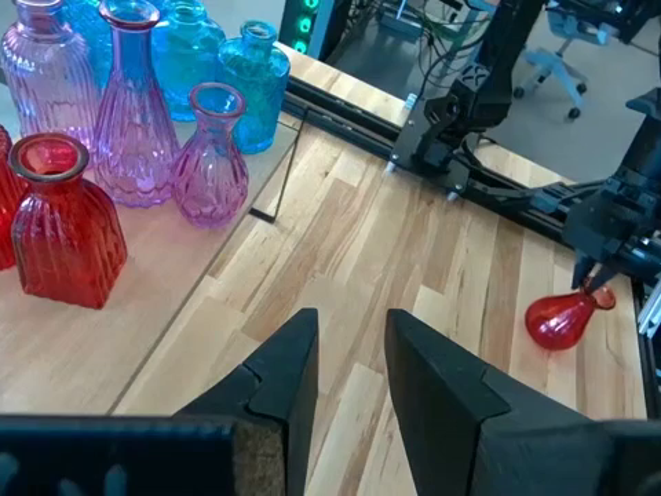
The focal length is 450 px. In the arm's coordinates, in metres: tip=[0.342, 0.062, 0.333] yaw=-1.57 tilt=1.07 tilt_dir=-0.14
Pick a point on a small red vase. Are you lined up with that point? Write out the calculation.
Small red vase: at (70, 248)
Spot straight below the gripper: below the image
Error right in the image ≈ -0.125 m
Error up in the image ≈ 0.110 m
Image right, in the arm's axes = (cos(yaw), sin(yaw)) = (cos(-1.57), sin(-1.57)) = (0.001, -1.000)
Image up, in the arm's axes = (-sin(yaw), cos(yaw)) = (1.000, 0.001)
Move = error right × image right + error up × image up = -0.125 × (0.001, -1.000) + 0.110 × (1.000, 0.001) = (0.110, 0.125) m
Target = tip + move = (0.342, 0.062) + (0.110, 0.125) = (0.452, 0.187) m
Distance to move = √(0.110² + 0.125²) = 0.167 m
Lined up (within 0.02 m)? 0.167 ≥ 0.02, so no
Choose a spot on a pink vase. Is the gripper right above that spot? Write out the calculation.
Pink vase: at (211, 181)
Spot straight below the gripper: below the image
Error right in the image ≈ -0.057 m
Error up in the image ≈ 0.190 m
Image right, in the arm's axes = (cos(yaw), sin(yaw)) = (cos(-1.57), sin(-1.57)) = (0.001, -1.000)
Image up, in the arm's axes = (-sin(yaw), cos(yaw)) = (1.000, 0.001)
Move = error right × image right + error up × image up = -0.057 × (0.001, -1.000) + 0.190 × (1.000, 0.001) = (0.190, 0.057) m
Target = tip + move = (0.342, 0.062) + (0.190, 0.057) = (0.532, 0.119) m
Distance to move = √(0.190² + 0.057²) = 0.198 m
Lined up (within 0.02 m)? 0.198 ≥ 0.02, so no
